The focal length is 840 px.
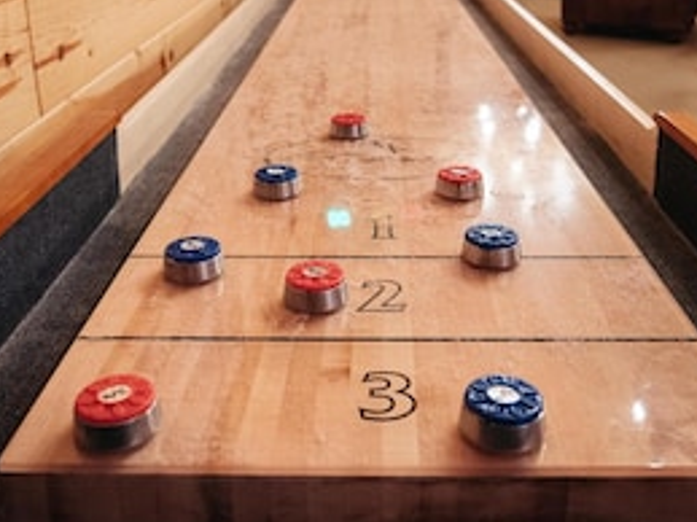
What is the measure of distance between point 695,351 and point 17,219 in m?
0.74

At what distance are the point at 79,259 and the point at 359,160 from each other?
42 cm

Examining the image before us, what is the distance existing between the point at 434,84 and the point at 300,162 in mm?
504

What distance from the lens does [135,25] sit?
2.11m

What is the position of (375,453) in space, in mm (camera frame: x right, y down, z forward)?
(22, 143, 665)

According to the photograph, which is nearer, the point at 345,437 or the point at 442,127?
the point at 345,437

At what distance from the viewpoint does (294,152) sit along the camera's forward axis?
1.28 metres

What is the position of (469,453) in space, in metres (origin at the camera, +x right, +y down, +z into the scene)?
(0.09, 0.14, 0.67)

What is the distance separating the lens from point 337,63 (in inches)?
71.3

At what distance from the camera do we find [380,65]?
70.2 inches

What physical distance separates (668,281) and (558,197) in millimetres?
175

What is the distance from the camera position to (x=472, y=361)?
779 mm

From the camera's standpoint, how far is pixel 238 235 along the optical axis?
102cm

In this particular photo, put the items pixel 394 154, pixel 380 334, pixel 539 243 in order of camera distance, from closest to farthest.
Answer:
1. pixel 380 334
2. pixel 539 243
3. pixel 394 154

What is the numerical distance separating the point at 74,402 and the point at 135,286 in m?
0.21

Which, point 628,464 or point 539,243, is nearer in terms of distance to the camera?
point 628,464

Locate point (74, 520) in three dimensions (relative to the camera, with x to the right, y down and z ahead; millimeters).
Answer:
(-206, 191, 673)

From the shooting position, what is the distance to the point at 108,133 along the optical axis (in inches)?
49.3

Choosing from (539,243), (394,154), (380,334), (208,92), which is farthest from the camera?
(208,92)

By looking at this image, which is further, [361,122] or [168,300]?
[361,122]

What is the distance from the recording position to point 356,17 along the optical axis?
2348mm

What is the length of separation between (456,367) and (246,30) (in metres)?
1.81

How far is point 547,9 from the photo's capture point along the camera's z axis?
27.8ft
